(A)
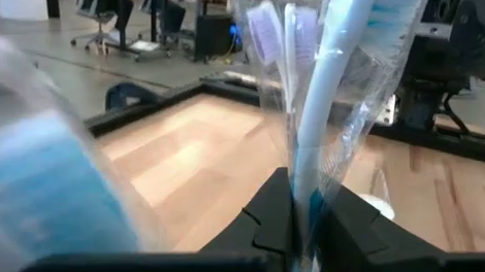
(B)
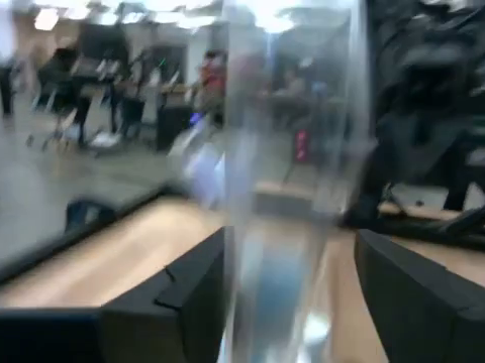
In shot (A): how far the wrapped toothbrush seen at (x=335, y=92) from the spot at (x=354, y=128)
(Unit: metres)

0.010

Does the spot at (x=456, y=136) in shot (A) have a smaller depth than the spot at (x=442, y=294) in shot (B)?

Nope

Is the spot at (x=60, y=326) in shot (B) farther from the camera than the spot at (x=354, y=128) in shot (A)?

Nope

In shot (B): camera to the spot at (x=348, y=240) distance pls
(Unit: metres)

0.512

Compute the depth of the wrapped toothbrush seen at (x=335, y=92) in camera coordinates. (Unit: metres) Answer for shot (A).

0.075

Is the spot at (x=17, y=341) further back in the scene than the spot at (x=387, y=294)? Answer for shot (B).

Nope

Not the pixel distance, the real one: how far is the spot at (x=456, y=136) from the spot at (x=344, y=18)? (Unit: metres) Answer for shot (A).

0.556

